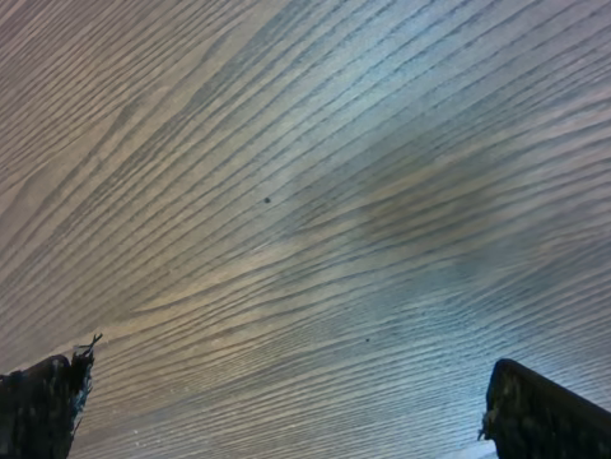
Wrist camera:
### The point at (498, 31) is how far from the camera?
0.202 m.

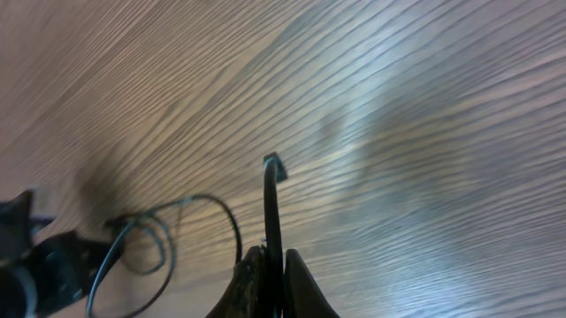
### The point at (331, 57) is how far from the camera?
0.243 m.

